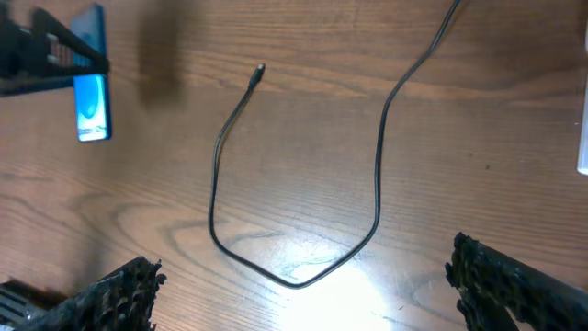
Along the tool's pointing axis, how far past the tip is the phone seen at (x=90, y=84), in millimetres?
278 mm
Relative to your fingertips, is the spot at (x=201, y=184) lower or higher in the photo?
higher
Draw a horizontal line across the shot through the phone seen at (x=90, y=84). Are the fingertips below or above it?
below
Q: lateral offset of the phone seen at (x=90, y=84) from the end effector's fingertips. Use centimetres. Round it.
left 24 cm
